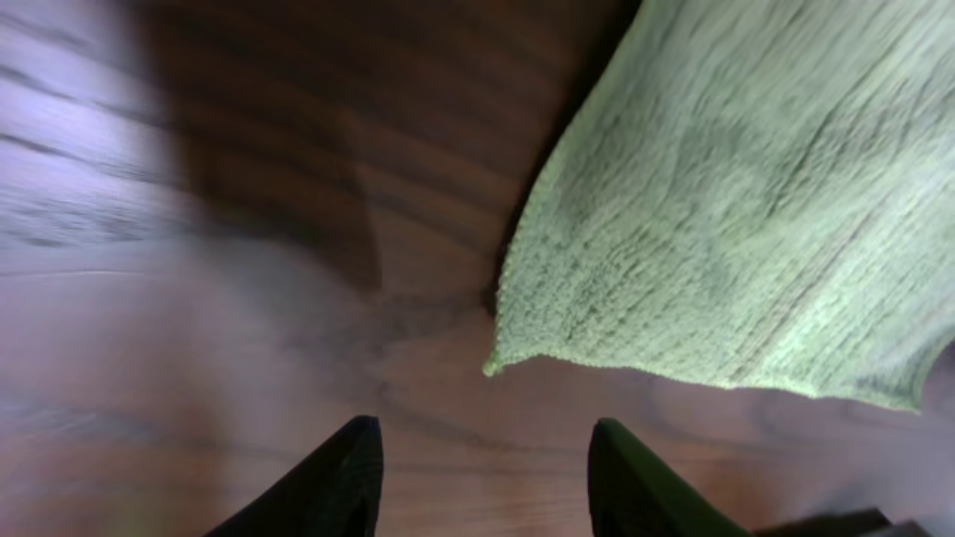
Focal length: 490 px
Along its own axes, the gripper should go toward the cloth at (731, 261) by 81 mm right and 7 mm up.
The fingertips would draw level with the cloth after a forward move of 69 mm.
